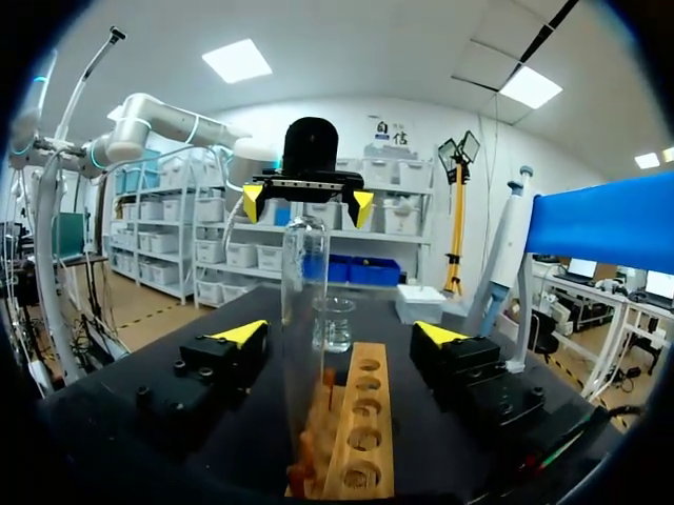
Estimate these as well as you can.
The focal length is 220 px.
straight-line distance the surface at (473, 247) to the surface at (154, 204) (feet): 13
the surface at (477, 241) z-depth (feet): 7
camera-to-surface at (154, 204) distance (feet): 7
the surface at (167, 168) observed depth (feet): 7
